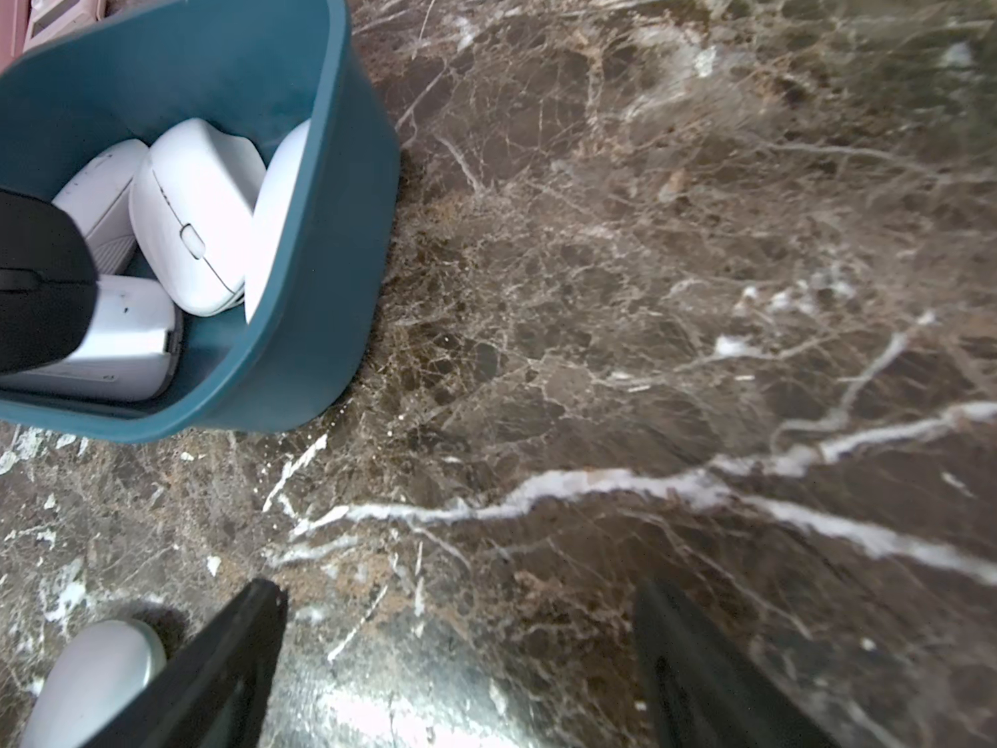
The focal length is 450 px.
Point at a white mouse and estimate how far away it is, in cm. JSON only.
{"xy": [196, 185], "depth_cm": 20.1}
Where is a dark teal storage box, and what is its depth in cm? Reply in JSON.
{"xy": [236, 55], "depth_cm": 19.8}
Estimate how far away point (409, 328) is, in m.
0.179
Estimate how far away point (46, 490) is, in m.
0.232
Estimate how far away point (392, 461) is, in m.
0.166
